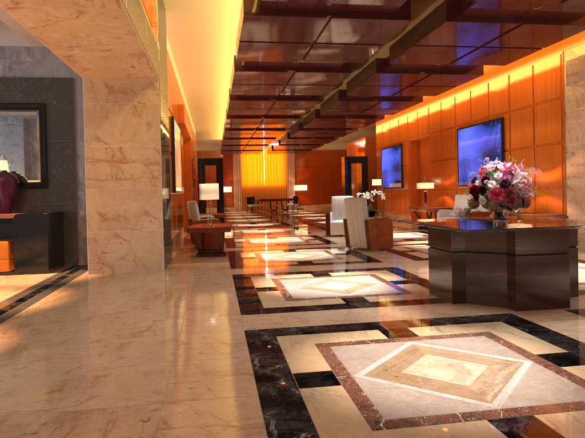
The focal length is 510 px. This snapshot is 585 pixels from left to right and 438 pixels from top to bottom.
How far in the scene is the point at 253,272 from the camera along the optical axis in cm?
689

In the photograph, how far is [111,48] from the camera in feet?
18.4

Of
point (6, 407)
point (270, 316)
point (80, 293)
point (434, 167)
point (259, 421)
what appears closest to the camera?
point (259, 421)

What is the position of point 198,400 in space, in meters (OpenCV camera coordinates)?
(-0.50, 1.07, 2.67)

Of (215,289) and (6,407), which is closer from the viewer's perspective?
(6,407)

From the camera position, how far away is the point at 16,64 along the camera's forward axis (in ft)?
25.9

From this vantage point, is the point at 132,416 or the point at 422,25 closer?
the point at 132,416

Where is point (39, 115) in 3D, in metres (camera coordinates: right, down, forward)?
(-3.96, -1.30, 7.91)

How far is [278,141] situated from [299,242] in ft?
44.0

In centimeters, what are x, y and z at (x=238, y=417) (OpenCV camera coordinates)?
(-26, 106, 246)

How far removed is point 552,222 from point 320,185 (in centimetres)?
2754

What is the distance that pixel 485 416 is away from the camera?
2.41m

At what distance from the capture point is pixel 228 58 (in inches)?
455

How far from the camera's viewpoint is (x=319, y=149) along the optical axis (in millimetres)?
32394

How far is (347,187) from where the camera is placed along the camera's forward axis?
68.0 feet

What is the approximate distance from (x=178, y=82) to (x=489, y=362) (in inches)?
446

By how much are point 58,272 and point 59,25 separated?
3.83 meters

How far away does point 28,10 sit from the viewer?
444 cm

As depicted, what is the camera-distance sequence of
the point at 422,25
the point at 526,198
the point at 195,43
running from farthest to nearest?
the point at 195,43
the point at 422,25
the point at 526,198

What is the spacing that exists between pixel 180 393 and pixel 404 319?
6.99 ft

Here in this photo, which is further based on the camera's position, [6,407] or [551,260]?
[551,260]

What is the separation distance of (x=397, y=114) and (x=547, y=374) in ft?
48.3

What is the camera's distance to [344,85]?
14.8 meters
